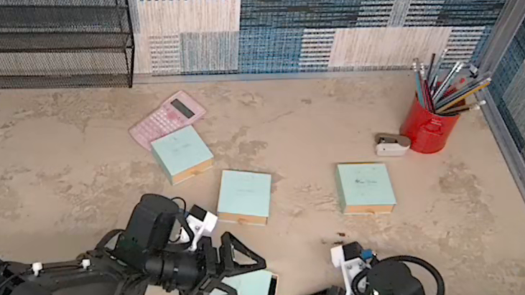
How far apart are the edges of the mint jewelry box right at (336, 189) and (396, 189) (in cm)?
11.1
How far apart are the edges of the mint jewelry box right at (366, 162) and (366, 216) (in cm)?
10.2
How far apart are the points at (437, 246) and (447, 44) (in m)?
0.49
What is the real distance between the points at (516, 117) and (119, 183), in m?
0.84
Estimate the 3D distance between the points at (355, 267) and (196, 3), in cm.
60.6
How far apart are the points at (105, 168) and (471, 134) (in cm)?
75.5
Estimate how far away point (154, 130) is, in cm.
111.8
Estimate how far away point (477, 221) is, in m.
1.00
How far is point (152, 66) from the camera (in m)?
1.25
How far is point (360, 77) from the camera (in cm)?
125.0
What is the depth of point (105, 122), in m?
1.16
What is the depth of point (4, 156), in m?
1.11
